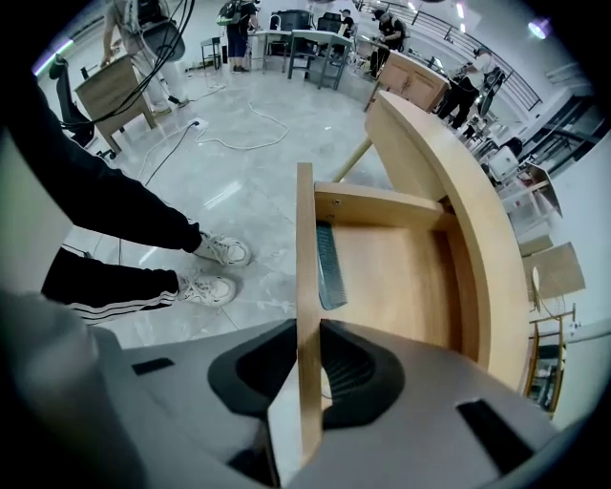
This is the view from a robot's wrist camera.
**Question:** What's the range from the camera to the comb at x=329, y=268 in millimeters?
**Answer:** Seen from the camera, the comb at x=329, y=268 lies at a depth of 147 mm.

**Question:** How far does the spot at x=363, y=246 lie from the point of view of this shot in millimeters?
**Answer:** The camera is separated from the spot at x=363, y=246 by 152 mm.

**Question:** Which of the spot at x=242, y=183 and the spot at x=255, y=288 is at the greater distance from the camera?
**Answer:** Measured from the camera, the farther of the spot at x=242, y=183 and the spot at x=255, y=288 is the spot at x=242, y=183.

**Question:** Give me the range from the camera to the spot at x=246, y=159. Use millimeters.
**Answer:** The spot at x=246, y=159 is at a depth of 666 mm.

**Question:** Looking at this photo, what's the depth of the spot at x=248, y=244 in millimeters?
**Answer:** The z-distance from the camera to the spot at x=248, y=244 is 520 mm.

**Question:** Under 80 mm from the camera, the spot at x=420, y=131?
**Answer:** No

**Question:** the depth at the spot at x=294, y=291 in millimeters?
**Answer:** In this image, the depth of the spot at x=294, y=291 is roughly 488 mm.

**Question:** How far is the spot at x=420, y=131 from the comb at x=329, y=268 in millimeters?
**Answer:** The straight-line distance between the spot at x=420, y=131 and the comb at x=329, y=268 is 294 mm.

